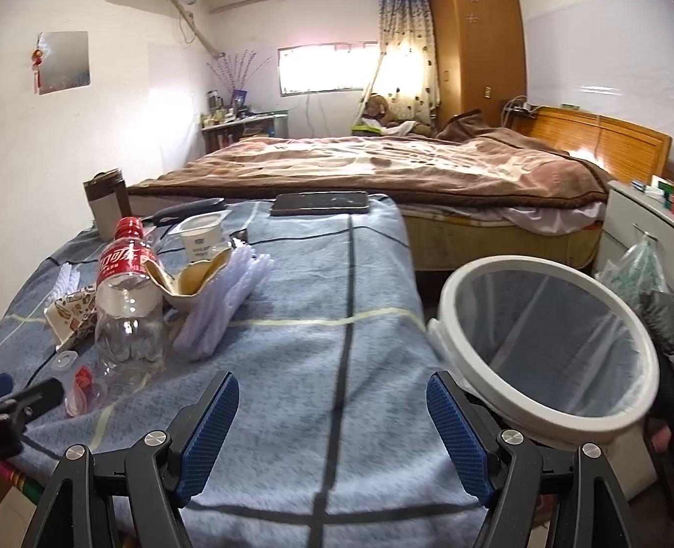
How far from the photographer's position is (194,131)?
7.314ft

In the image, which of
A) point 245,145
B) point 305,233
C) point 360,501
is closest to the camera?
point 360,501

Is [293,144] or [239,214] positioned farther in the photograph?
[293,144]

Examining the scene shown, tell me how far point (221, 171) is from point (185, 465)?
121.0 centimetres

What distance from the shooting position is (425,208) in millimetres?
796

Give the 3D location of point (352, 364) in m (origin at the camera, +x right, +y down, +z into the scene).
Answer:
(0.010, 0.060, 0.195)

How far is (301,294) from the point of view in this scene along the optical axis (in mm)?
277

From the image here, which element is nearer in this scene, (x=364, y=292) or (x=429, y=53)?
(x=364, y=292)

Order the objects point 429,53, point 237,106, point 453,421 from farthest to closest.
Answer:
1. point 237,106
2. point 429,53
3. point 453,421

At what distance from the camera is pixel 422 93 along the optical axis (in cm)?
238.0

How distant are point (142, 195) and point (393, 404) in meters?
0.934

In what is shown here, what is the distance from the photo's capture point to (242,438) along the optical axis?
0.150m

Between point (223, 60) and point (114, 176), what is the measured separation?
2.809 metres

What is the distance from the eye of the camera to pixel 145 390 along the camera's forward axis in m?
0.170

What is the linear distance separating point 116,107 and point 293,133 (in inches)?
69.09

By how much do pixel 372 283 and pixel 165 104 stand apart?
2.387 metres

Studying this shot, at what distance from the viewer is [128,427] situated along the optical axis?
0.475 feet

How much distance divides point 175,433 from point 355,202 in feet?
1.481

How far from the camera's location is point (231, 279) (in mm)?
234

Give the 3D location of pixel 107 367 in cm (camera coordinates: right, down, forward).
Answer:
(-16.2, 6.2, 16.2)

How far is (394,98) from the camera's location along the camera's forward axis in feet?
8.090

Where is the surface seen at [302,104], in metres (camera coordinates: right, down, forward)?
(-0.317, -1.642, 2.611)
